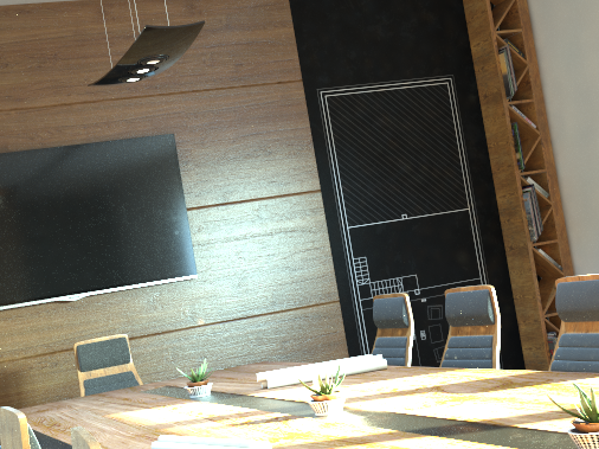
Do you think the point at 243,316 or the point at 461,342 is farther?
the point at 243,316

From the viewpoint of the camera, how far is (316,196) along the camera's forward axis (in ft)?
29.0

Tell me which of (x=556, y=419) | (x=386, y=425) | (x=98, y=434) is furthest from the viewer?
(x=98, y=434)

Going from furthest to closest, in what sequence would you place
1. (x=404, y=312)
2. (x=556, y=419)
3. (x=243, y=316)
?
(x=243, y=316), (x=404, y=312), (x=556, y=419)

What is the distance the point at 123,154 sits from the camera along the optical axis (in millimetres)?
8094

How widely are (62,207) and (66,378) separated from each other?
130 centimetres

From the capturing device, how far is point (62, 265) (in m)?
7.79

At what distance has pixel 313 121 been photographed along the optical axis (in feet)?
29.5

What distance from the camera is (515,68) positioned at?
952 centimetres

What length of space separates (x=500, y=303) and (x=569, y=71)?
6.85 ft

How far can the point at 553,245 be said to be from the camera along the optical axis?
939 cm

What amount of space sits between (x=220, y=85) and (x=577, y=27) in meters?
2.97

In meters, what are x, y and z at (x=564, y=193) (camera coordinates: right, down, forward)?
(2.27, -0.26, 9.38)

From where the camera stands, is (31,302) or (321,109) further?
(321,109)

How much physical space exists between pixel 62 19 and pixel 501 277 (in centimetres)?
446

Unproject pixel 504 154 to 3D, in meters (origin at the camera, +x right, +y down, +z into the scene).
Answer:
(1.75, -0.59, 9.30)

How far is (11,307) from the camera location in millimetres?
7588

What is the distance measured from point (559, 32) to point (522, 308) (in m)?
2.36

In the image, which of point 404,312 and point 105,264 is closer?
point 404,312

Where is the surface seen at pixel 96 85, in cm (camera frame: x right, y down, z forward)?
(-115, -79, 591)

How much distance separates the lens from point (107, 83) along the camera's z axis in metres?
5.79

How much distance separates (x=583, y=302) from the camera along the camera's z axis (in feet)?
15.9

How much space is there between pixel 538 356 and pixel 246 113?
3.27 metres
